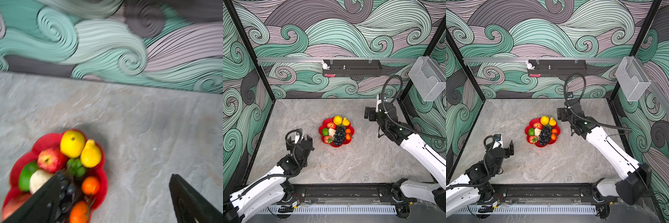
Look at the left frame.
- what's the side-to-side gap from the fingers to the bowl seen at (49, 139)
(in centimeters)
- Approximately 19.6 centimeters left.
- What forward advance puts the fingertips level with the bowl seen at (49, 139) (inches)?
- 9.5 inches more.
